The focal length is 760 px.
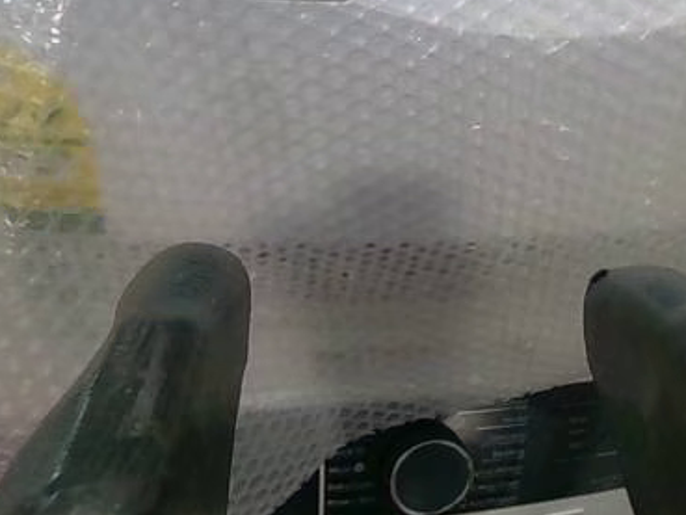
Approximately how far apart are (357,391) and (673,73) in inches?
8.39

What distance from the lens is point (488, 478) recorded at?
1.506 feet

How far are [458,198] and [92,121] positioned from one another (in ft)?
0.460

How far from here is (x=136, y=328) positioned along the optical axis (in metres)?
0.076

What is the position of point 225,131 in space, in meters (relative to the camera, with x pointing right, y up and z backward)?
(-0.042, 0.044, -0.261)

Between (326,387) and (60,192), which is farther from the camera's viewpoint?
(326,387)

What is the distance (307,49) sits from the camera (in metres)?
0.247

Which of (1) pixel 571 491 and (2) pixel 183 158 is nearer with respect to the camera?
(2) pixel 183 158

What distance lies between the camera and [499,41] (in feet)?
0.840

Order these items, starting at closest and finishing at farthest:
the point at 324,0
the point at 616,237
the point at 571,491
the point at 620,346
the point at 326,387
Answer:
the point at 620,346, the point at 324,0, the point at 616,237, the point at 326,387, the point at 571,491

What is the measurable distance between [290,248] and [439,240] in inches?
2.44

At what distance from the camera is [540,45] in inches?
10.20

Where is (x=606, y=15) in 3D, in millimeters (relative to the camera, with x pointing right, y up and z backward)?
(94, 86, -259)

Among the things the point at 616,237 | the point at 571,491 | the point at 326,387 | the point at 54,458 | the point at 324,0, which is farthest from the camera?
the point at 571,491

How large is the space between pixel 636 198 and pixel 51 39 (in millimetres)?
237

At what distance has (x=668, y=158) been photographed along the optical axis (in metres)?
0.304

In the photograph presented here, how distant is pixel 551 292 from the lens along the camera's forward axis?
0.351 metres

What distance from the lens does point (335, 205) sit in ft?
0.949

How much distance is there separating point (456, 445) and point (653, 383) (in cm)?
35.8

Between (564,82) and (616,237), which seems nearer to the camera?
(564,82)

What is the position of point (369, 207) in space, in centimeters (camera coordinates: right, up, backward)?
(1.0, 1.9, -29.2)

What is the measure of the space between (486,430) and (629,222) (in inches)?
6.79

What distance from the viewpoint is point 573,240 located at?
1.068 feet
